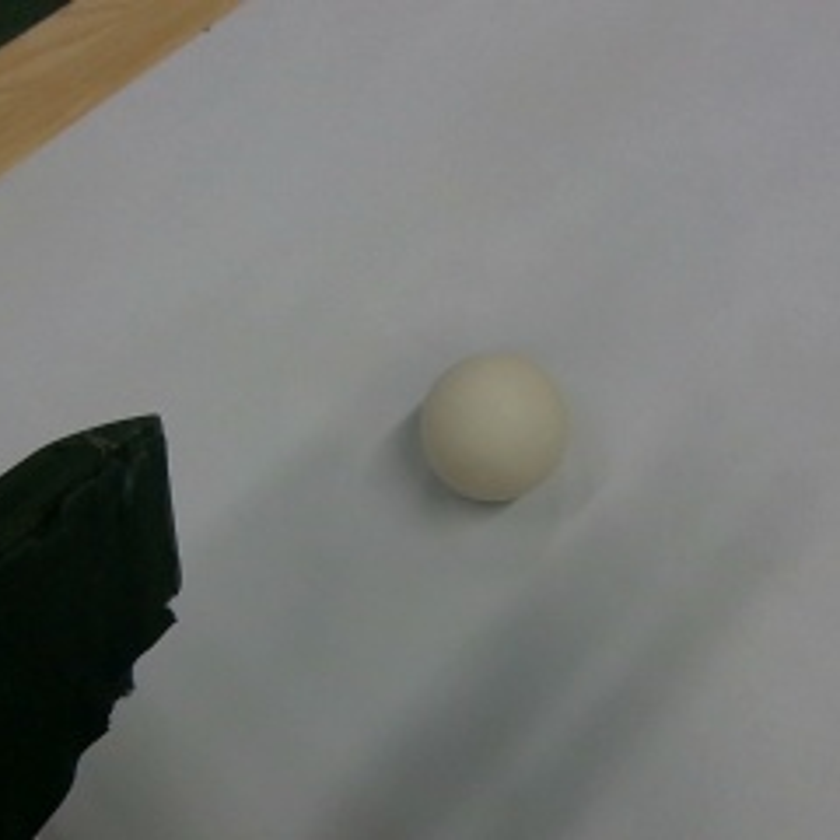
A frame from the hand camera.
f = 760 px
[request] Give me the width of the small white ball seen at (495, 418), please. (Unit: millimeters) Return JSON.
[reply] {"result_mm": 38}
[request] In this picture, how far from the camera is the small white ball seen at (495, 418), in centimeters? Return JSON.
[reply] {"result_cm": 19.3}
